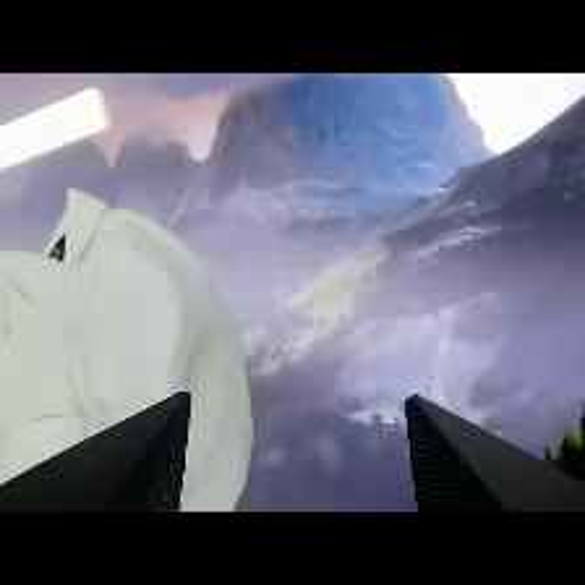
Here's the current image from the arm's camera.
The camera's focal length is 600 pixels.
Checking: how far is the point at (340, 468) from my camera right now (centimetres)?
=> It's 48.7 cm away.
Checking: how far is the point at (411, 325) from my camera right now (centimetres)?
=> It's 49.1 cm away.
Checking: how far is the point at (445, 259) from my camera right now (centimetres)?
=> It's 48.1 cm away.
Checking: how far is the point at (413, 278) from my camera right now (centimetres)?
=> It's 49.0 cm away.
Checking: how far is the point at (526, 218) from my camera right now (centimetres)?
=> It's 46.0 cm away.
